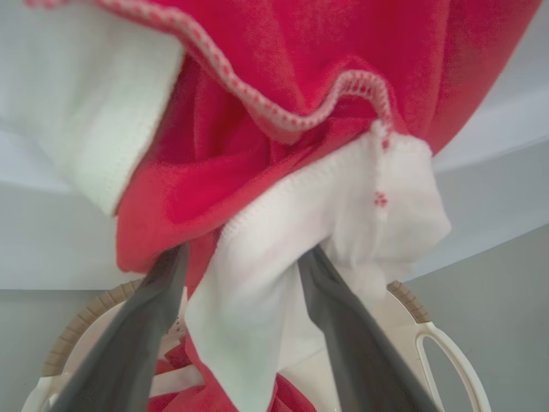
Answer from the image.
What's the camera depth reading for point column 23, row 331? Give it in m.
0.270 m.

What's the camera depth reading for point column 530, row 47? Give it in m.
0.113 m.

What's the camera depth reading for point column 534, row 56? Give it in m.
0.116 m.

What's the camera depth reading for point column 100, row 242? Give it in m.
0.191 m.

What's the camera depth reading for point column 506, row 310? Give it in m.
0.508 m.

What's the camera depth reading for point column 519, row 67? Give it in m.
0.119 m.

